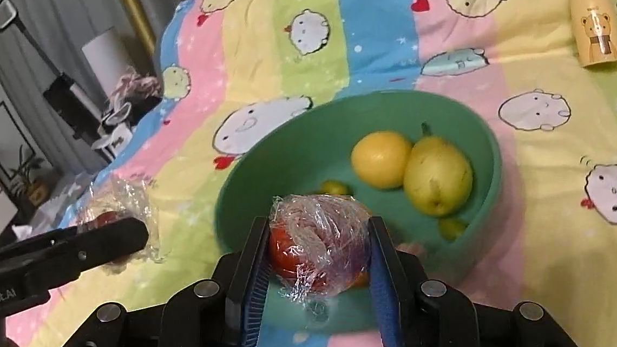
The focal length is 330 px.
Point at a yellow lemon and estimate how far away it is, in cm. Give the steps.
Pixel: (381, 158)
Edge pixels: (372, 186), (386, 130)
Span in the image = sqrt((386 - 372)^2 + (186 - 130)^2) = 58 px
Real span: about 5.1 cm
Distance from the camera = focal length * real span / span in the image = 330 * 5.1 / 58 = 29.0 cm
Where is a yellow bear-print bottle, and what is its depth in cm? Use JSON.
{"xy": [594, 22], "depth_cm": 28.4}
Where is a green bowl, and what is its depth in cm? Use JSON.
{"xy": [429, 106], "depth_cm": 27.4}
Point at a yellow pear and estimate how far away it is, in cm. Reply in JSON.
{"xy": [438, 175], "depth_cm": 23.2}
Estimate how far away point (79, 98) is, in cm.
119.0
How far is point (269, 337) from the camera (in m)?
0.216
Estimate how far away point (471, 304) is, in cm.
6.9
